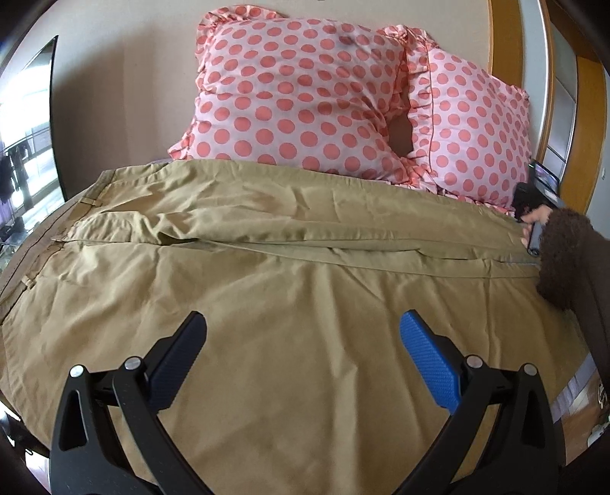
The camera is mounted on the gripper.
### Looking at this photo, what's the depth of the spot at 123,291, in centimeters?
14.8 cm

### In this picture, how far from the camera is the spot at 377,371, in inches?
5.1 in

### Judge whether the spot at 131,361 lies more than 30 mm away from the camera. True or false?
true

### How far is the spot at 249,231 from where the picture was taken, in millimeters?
210 mm

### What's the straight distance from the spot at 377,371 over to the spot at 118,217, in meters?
0.307 m

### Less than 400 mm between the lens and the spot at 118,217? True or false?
true

